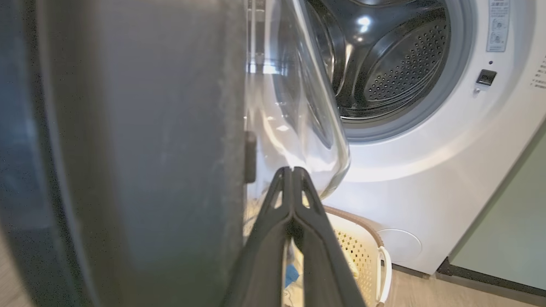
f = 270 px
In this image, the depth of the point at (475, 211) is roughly 0.475 meters.
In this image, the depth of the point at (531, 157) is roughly 0.386 meters.
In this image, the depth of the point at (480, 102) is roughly 0.382 meters.
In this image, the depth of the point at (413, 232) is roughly 0.552 meters.
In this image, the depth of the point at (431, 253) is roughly 0.567 meters.
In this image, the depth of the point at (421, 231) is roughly 0.543 meters.
